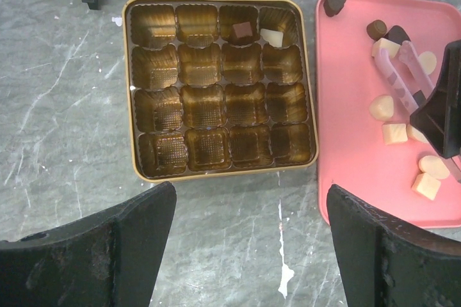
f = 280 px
Input: Would cropping away the left half of the photo leave the chocolate at x=376, y=29 in it?
Output: yes
Input: In the picture, is moving to the chocolate at x=376, y=29 from the centre a move towards or away from the left edge?
Output: away from
